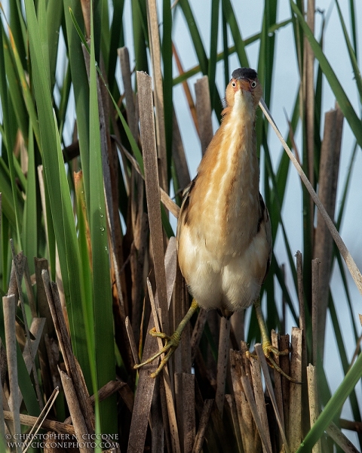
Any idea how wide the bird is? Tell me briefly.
8 cm, roughly.
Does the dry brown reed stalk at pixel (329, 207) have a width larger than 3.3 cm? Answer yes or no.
no
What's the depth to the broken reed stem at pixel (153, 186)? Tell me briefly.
Roughly 73 cm.
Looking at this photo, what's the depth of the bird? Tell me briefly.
It's roughly 81 cm from the lens.
